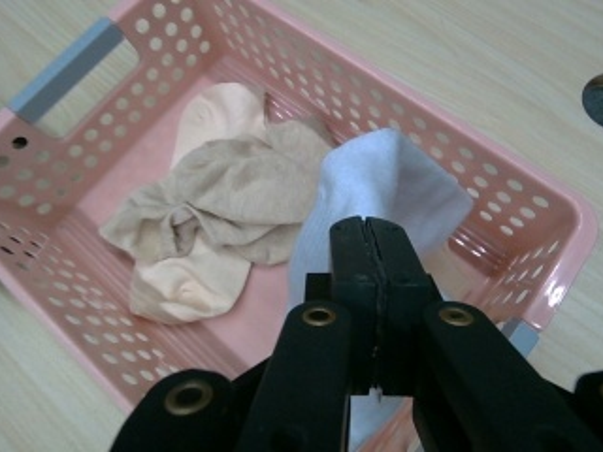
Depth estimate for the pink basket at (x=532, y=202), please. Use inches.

Roughly 8.1 inches from the viewpoint.

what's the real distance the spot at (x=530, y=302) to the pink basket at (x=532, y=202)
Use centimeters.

Straight line: 5.7 centimeters.

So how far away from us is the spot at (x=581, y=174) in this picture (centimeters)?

It's 27.1 centimeters away.

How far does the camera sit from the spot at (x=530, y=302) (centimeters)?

Maybe 17.7 centimeters.

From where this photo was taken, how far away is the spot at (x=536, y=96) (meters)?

It's 0.292 meters away.

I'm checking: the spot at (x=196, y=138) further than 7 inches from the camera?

Yes.

